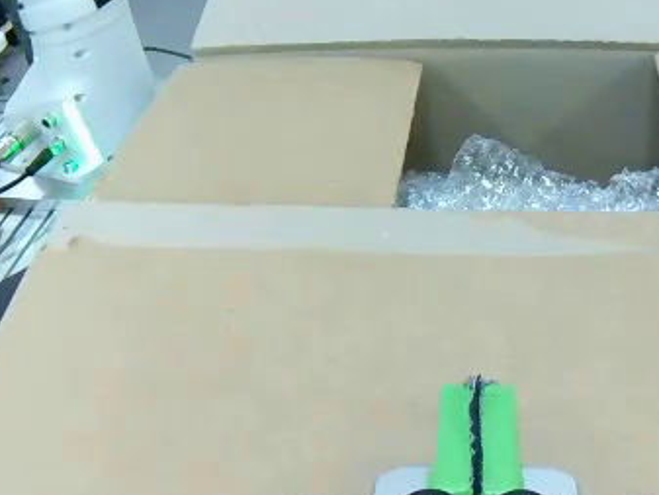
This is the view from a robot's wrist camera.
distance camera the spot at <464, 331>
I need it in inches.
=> 7
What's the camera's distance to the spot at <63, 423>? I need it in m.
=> 0.19
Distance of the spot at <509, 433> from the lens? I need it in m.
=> 0.13
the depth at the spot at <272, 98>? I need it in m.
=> 0.30
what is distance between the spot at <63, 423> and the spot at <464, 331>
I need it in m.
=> 0.11
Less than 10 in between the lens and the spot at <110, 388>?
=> yes
